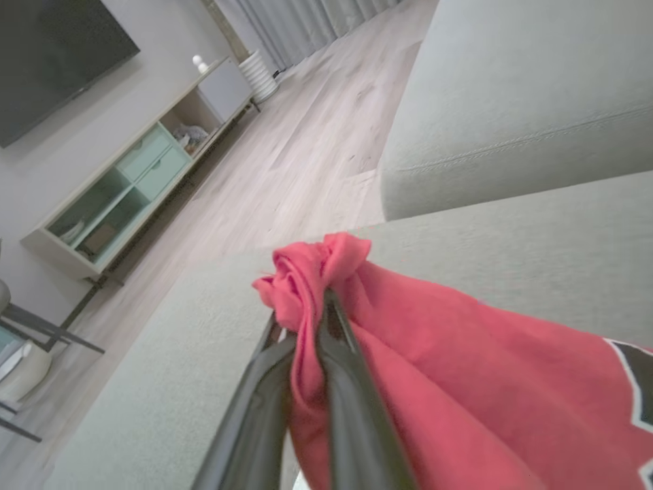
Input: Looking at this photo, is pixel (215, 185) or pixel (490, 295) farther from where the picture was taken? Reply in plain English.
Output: It's pixel (215, 185).
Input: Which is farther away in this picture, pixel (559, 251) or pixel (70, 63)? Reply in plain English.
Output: Pixel (70, 63), by depth.
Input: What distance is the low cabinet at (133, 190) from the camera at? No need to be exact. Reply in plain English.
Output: 1936 millimetres or so.
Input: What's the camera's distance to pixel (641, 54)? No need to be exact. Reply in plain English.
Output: That's 384 millimetres.
